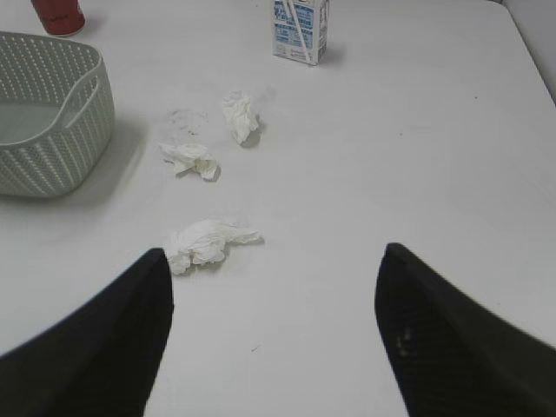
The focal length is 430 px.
### How far vertically does the blue-and-white carton located at (305, 29) sit from the gripper's forward line, in the gripper's own frame? Roughly is fine.
Up: 4 centimetres.

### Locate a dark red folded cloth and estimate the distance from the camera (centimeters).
Not in view.

